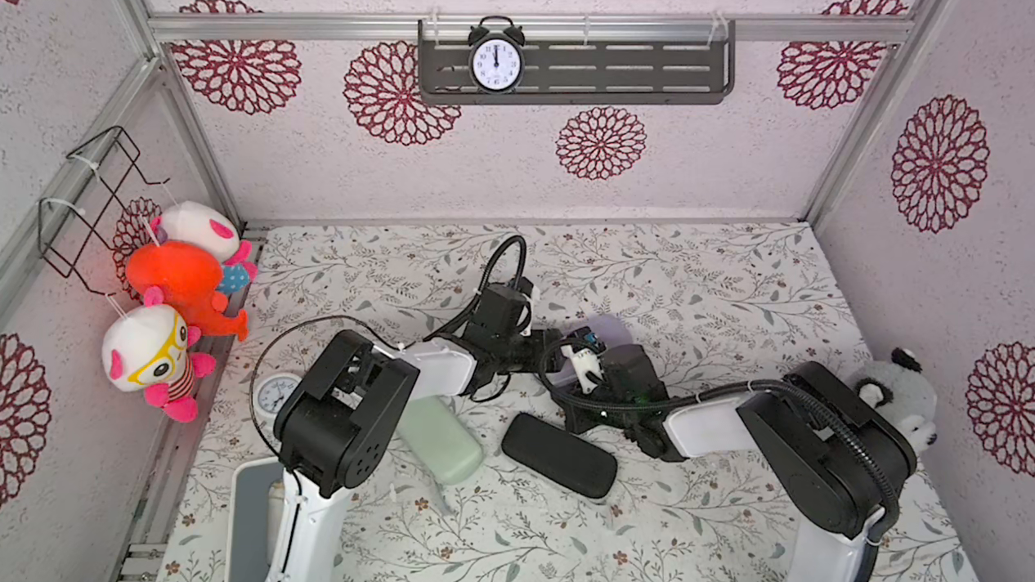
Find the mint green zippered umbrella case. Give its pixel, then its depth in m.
(448, 447), 0.910 m
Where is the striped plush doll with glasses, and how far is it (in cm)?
(146, 347), 81.3 cm
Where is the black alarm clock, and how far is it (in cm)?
(497, 64), 92.0 cm
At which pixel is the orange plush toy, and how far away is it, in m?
(171, 272), 0.916 m
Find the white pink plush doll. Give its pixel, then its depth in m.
(189, 222), 0.961 m
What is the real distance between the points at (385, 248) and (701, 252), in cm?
62.3
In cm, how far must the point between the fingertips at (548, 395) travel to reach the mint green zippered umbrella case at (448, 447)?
18.4
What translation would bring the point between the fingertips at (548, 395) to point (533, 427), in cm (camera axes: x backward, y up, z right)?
5.6, -3.9, -2.8
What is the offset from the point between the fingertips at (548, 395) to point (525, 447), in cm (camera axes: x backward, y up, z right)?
7.3, -6.4, -4.2
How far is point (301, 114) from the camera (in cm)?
108.9
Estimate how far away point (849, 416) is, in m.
0.536
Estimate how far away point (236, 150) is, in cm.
114.3
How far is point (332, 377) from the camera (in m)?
0.582
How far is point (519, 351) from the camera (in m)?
0.893
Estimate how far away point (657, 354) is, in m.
1.043
